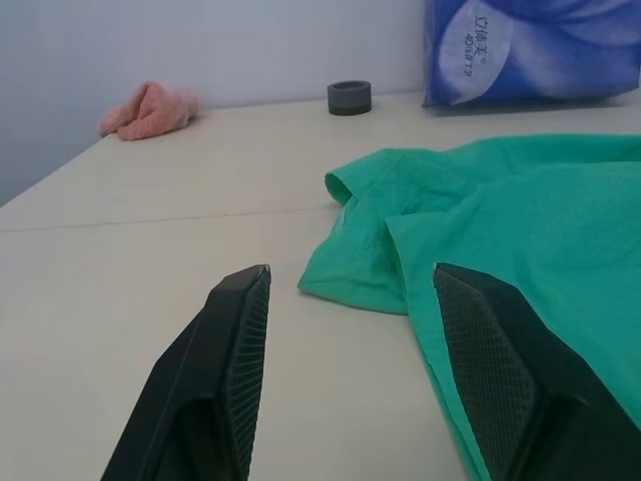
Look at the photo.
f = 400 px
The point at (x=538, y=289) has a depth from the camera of 199 mm.
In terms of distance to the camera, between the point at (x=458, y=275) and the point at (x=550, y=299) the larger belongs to the point at (x=550, y=299).
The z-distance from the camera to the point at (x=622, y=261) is 202 mm.
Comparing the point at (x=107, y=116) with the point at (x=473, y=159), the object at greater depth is the point at (x=107, y=116).
